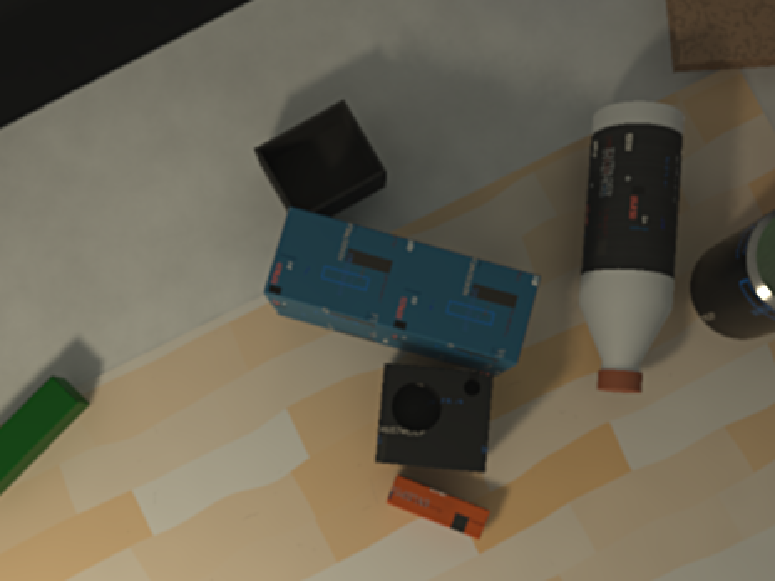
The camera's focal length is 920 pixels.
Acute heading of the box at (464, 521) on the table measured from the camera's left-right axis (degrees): 21 deg
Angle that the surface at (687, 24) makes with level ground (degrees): 0 deg
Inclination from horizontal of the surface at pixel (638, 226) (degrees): 5 deg
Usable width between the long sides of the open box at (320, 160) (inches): 2 in
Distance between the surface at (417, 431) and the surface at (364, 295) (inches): 4 in
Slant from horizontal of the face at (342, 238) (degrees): 0 deg
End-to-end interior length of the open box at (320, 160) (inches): 3 in
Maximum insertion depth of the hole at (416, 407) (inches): 1 in
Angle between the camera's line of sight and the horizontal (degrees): 80 deg
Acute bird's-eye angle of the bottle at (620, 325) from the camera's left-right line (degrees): 85 deg
